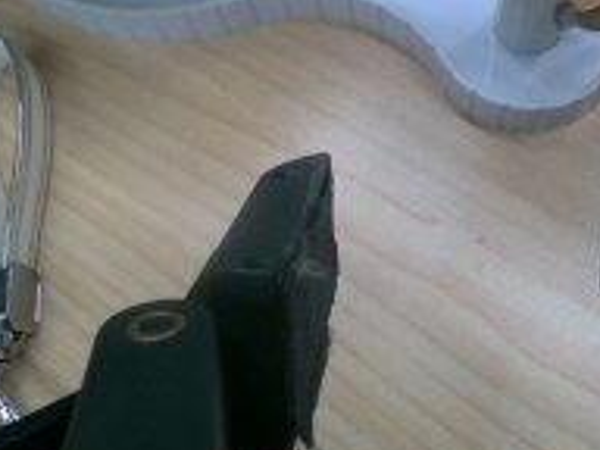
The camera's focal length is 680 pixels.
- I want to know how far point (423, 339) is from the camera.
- I'd estimate 18.4 centimetres.
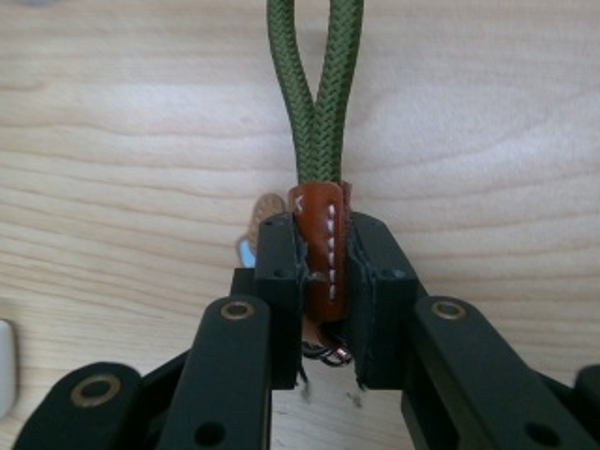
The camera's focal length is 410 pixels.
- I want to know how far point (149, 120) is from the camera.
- I'd estimate 14.9 centimetres.
